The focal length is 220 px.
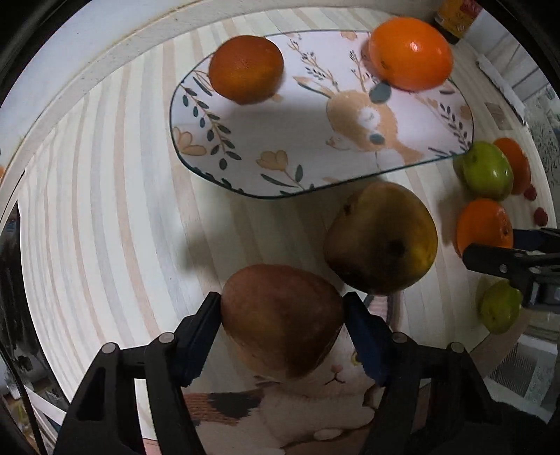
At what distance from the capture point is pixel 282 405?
136mm

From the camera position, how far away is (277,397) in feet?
0.448

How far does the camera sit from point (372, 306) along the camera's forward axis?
5.55 inches

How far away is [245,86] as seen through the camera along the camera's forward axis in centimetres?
11.2

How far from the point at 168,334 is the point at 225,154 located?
0.115 metres

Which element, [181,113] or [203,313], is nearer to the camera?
[203,313]

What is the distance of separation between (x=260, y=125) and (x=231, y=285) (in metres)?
0.114

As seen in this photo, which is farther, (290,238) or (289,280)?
(290,238)

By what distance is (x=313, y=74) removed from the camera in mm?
146

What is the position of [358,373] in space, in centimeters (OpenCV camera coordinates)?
(6.1, 10.7, 13.7)

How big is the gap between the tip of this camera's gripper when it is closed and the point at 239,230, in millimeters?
51

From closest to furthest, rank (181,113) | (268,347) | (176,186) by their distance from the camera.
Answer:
(268,347), (181,113), (176,186)

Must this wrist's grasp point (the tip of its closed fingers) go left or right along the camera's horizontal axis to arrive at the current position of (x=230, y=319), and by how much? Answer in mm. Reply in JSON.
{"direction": "left", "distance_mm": 23}

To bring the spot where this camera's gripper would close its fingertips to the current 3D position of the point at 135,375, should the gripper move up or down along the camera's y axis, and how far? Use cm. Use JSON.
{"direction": "down", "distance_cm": 2.0}

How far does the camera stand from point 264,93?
0.126 meters

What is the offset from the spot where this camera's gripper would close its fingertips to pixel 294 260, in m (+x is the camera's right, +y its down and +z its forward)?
(0.009, -0.019, 0.013)

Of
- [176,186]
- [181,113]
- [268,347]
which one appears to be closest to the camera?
[268,347]

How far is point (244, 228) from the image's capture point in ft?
0.476

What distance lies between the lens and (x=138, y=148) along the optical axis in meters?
0.150

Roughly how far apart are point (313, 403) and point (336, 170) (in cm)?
17.9

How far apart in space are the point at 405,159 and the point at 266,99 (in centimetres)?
11.3

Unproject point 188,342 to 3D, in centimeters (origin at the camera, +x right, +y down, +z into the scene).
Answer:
(-3.6, 4.1, 7.1)

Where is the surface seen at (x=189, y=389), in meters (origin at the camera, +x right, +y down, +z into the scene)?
(-0.078, 0.129, 0.137)

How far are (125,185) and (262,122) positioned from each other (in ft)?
0.422

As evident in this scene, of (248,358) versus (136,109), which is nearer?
(248,358)

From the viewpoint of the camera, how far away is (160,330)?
0.461ft

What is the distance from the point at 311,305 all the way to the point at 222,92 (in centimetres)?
14.1
